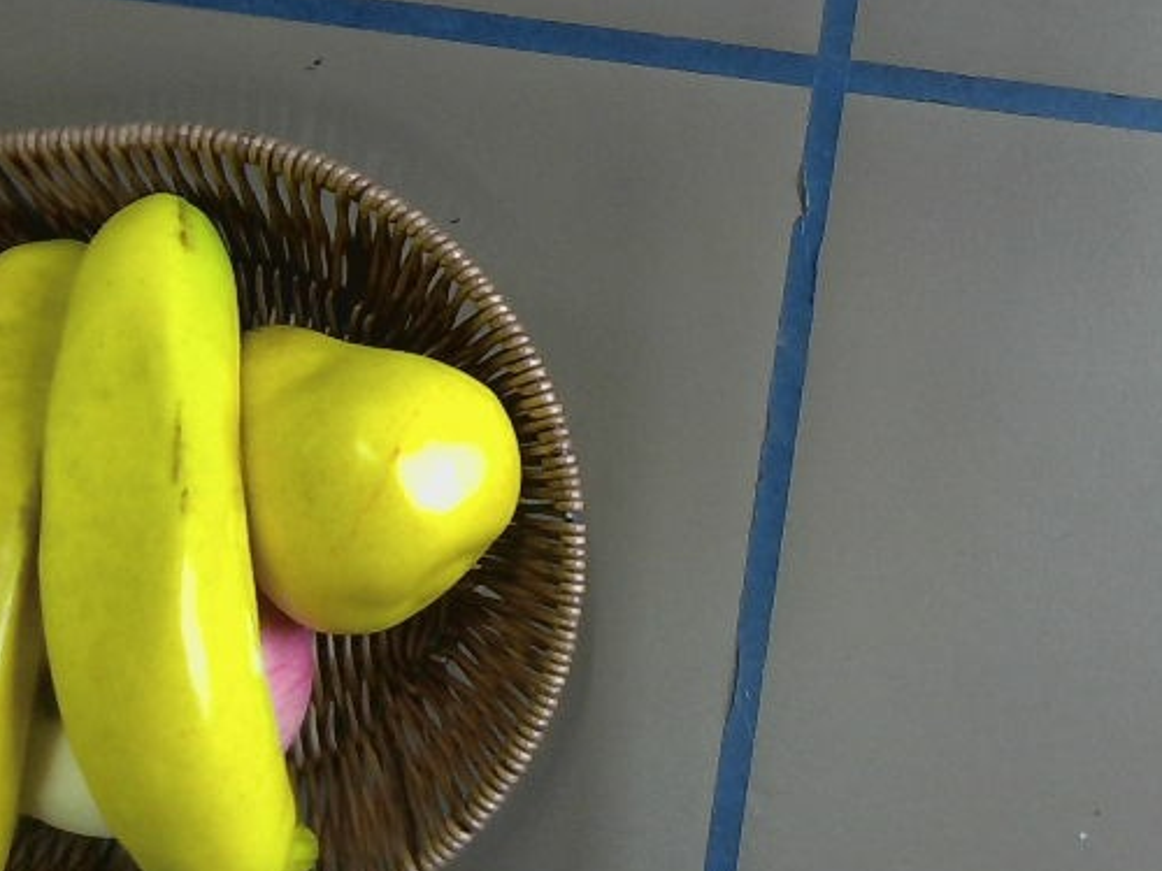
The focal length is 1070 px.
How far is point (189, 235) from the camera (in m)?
0.284
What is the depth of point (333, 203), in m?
0.301
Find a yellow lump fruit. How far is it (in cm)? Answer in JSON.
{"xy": [370, 474], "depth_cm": 25.9}
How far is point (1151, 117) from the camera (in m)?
0.332
